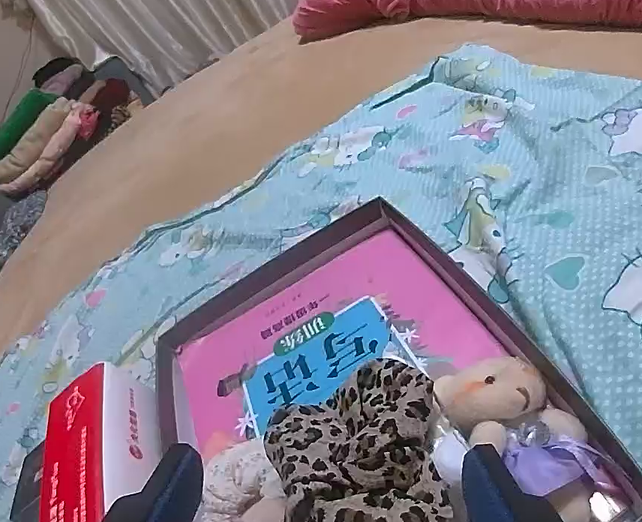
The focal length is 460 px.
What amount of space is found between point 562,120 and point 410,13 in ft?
2.062

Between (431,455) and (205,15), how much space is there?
289.8cm

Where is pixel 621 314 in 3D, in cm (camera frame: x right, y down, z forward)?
(17.1, 2.5, 22.4)

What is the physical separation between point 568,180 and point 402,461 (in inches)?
10.59

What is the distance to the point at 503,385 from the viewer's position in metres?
0.196

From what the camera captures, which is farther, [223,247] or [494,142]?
[223,247]

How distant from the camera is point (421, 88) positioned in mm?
584

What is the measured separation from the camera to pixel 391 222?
0.377m

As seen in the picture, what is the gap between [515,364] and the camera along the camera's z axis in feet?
0.681

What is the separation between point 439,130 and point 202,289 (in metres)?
0.303

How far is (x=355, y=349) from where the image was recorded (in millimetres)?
306

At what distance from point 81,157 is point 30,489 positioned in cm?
179.4

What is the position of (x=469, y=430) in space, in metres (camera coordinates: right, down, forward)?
(0.067, 0.075, 0.191)

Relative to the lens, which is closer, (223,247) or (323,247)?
(323,247)

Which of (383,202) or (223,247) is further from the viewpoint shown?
(223,247)

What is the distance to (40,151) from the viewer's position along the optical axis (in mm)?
1667

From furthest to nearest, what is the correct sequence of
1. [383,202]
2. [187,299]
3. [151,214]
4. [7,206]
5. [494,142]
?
1. [7,206]
2. [151,214]
3. [187,299]
4. [494,142]
5. [383,202]

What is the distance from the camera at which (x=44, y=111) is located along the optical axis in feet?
5.360

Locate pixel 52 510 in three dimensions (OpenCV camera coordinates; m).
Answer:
(-0.166, 0.143, 0.216)

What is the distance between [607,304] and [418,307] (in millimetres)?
127

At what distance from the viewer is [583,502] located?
155 millimetres

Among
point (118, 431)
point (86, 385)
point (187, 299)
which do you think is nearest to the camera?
point (118, 431)

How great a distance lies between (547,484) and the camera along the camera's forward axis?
15.6cm
